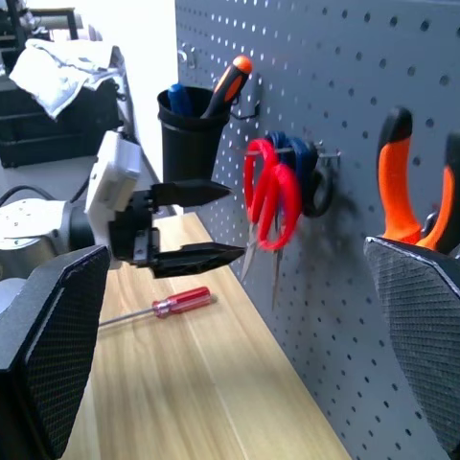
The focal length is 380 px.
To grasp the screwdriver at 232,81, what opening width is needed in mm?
25 millimetres
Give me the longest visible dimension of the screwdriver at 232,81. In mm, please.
69 millimetres
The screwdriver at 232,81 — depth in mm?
387 millimetres
